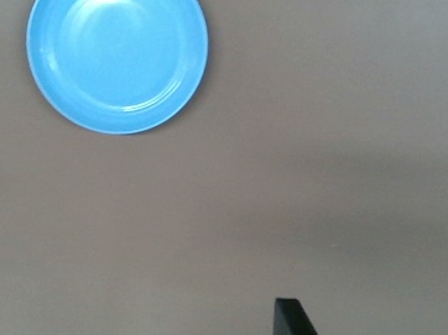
Input: Work out how much the end effector should move sideways and vertically to point at the blue plate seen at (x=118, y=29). (Unit: metres)
Output: left by 0.043 m, up by 0.133 m
Input: Forward gap along the gripper's axis between gripper tips and the blue plate? (Unit: metres)
Output: 0.397 m
